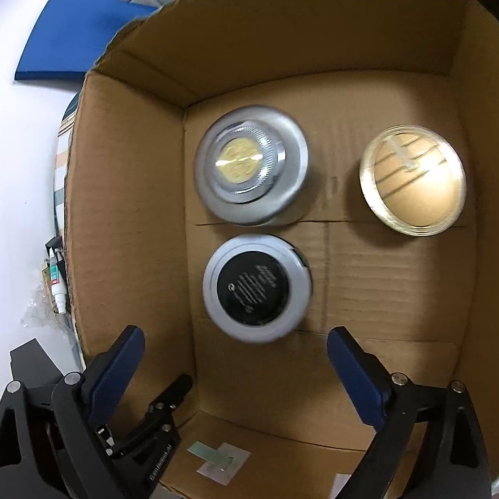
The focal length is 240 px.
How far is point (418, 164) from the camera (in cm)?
9.6
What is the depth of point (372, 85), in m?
0.121
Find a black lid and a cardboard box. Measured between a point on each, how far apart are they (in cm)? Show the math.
Black lid: pixel (256, 287), depth ≈ 16.1 cm
Cardboard box: pixel (129, 216), depth ≈ 16.4 cm
Difference across the image ≈ 10.7 cm
Depth difference = 16.4 - 16.1 = 0.3 cm
Total distance = sqrt(difference across the image^2 + depth difference^2) = sqrt(10.7^2 + 0.3^2) = 10.7 cm
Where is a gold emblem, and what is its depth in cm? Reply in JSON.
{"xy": [250, 166], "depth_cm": 11.7}
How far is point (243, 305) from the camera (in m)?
0.165
